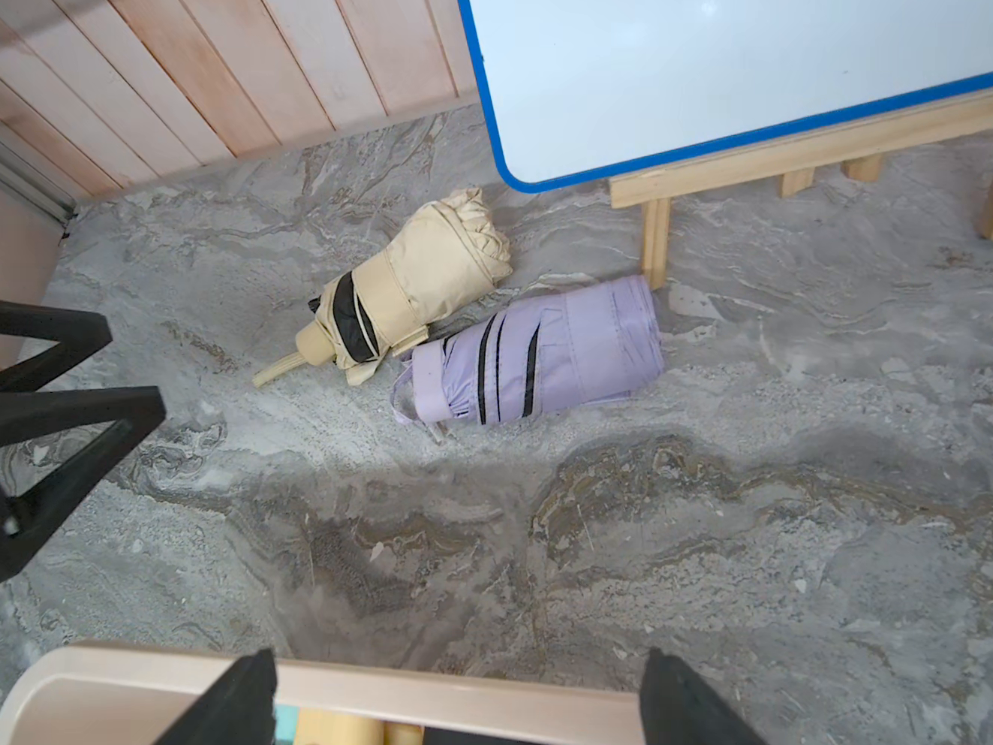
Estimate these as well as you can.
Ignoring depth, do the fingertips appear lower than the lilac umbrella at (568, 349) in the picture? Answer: Yes.
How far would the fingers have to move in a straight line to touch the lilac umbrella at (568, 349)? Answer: 22.6 centimeters away.
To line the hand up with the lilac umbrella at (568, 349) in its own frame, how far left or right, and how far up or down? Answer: The gripper should go 6.1 centimeters right and 2.3 centimeters down.
